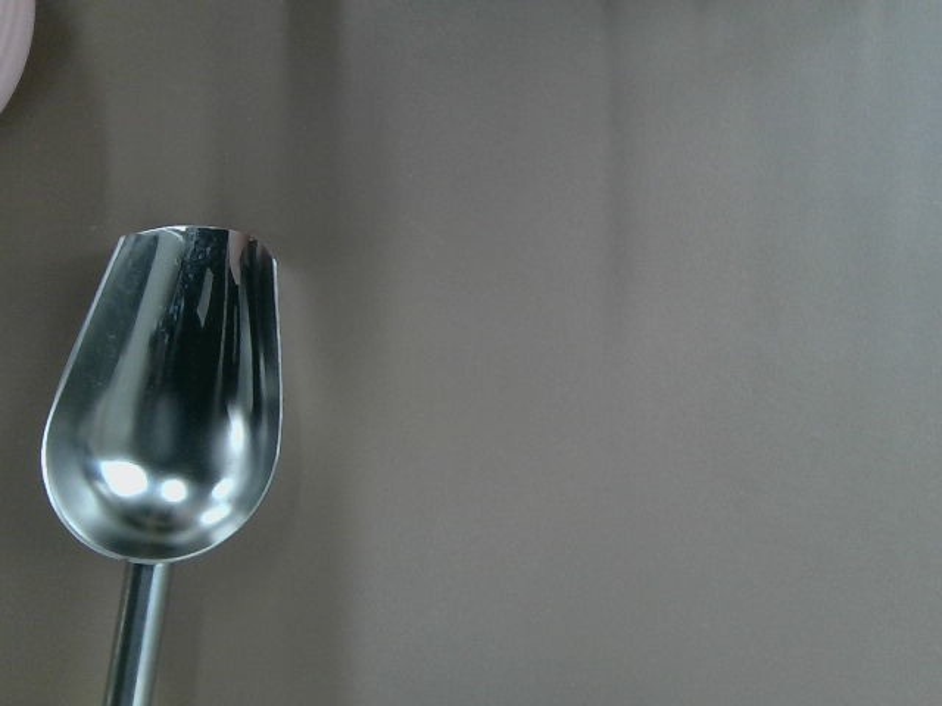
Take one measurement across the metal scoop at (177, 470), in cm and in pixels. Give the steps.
Real size ~ 9.7 cm
Edges: (46, 424), (261, 500)
Size in pixels = sqrt((261 - 46)**2 + (500 - 424)**2) = 228 px
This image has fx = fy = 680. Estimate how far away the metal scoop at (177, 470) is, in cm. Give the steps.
Distance = focal length * real size / size in pixels = 680 * 9.7 / 228 = 28.9 cm
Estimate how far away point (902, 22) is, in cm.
33.0
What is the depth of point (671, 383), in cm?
33.3
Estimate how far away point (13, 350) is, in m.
0.324
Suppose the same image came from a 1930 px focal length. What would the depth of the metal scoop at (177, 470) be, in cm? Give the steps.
Distance = focal length * real size / size in pixels = 1930 * 9.7 / 228 = 82.1 cm
